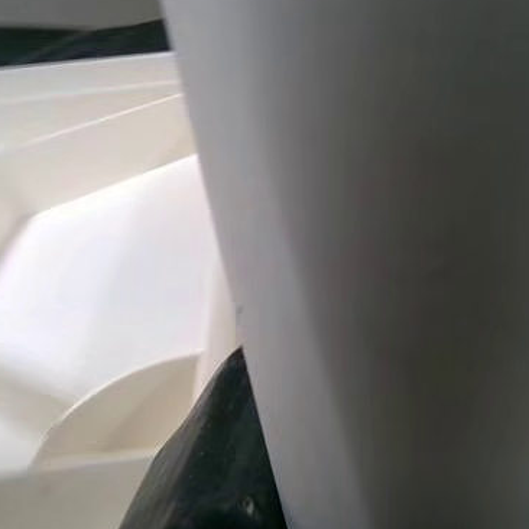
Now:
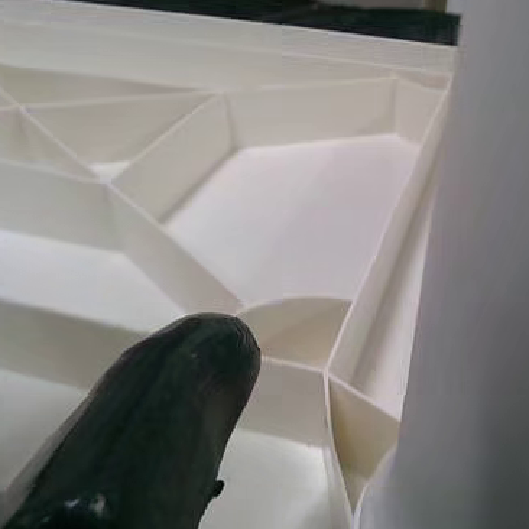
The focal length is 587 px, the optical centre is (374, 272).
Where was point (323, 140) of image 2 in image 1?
[122, 181]
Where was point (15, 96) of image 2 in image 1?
out of view
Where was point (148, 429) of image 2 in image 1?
on the gripper
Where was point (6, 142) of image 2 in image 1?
out of view
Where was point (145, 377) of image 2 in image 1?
on the gripper
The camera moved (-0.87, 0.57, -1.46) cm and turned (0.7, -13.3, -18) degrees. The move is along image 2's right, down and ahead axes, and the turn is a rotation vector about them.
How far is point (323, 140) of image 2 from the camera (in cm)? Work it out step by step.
Same point in image 1: (122, 181)
Lens distortion: small
Without the rotation = (122, 181) rotated by (-0.7, 13.3, 18) degrees = (305, 145)
Shift in x = 305 - 323 = -18 px
Pixels from centre = 305 - 374 = -69 px
Depth = (focal length * move right - pixels from centre * move ahead) / shift = (587 * (-0.87) - (-69) * (-1.46)) / (-18) = (-510.69 - 100.74) / (-18) = -611.43 / (-18) = 34.0 cm
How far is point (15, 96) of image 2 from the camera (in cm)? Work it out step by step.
Same point in image 1: out of view, so can't triangulate
Estimated depth: about 33.6 cm
